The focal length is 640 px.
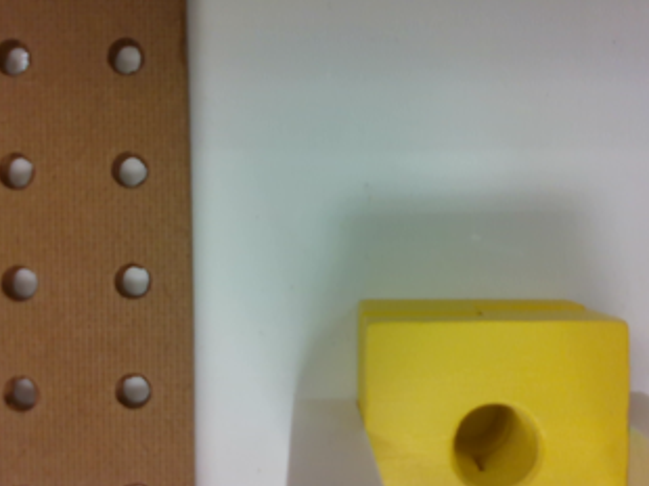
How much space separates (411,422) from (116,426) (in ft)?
0.231

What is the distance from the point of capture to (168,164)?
0.482 feet

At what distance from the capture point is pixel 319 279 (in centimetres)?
15.1

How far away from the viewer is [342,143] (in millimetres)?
149

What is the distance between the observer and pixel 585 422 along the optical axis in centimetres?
12.1

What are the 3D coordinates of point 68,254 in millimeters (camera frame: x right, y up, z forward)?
(-58, -3, 147)

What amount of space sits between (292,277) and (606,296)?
0.241 ft

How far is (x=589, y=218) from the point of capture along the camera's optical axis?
0.494 ft

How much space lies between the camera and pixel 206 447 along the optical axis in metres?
0.152

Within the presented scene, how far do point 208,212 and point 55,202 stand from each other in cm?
3.4

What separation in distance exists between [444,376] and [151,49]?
0.096 metres

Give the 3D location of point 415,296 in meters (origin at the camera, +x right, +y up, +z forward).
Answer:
(0.021, -0.013, 0.151)

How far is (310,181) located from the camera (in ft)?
0.491

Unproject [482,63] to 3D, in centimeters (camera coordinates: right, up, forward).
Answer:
(3.6, 4.1, 14.9)

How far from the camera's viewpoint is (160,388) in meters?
0.149

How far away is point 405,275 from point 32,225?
0.282 feet

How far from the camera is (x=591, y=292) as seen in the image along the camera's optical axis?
151 millimetres

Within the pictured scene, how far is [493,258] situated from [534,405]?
40mm
